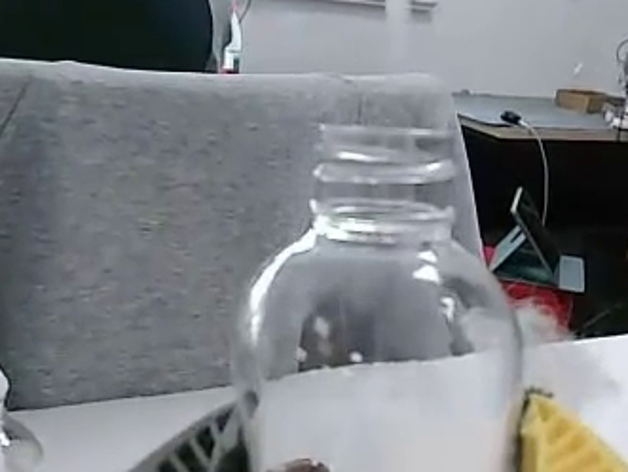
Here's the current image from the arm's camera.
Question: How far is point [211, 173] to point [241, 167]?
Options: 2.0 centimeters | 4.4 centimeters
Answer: 2.0 centimeters

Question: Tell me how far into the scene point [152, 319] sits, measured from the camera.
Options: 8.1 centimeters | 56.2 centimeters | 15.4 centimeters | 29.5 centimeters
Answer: 56.2 centimeters

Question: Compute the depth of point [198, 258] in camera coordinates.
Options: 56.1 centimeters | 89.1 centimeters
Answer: 56.1 centimeters

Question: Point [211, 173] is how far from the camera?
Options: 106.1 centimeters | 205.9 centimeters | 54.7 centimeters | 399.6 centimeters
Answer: 54.7 centimeters

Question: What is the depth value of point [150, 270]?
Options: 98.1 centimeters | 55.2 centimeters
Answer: 55.2 centimeters

